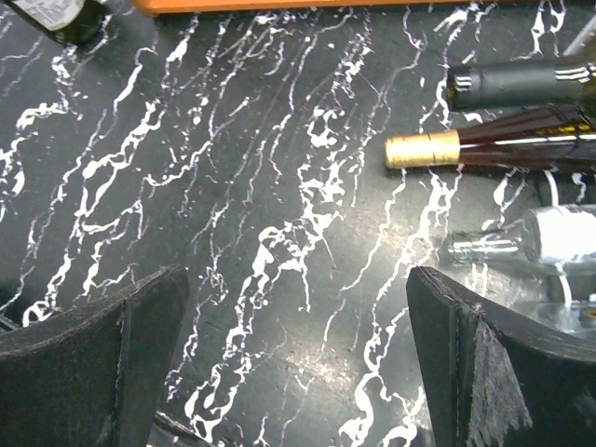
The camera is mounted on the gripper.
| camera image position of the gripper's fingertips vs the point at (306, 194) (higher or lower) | lower |
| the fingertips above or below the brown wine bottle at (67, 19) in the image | below |
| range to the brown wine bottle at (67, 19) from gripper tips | 0.439 m |
